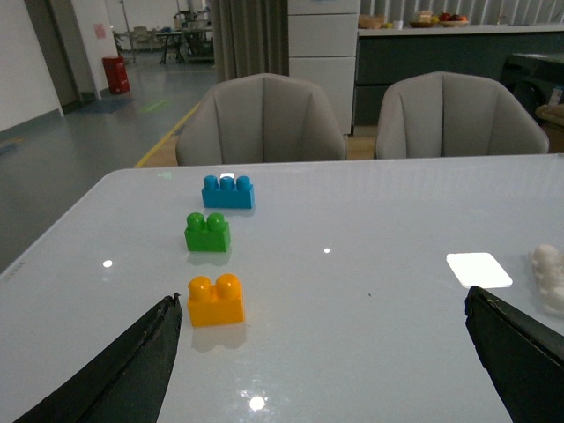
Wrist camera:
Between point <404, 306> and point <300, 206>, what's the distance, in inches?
11.7

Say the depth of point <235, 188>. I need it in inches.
26.2

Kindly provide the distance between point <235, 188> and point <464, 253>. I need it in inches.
15.9

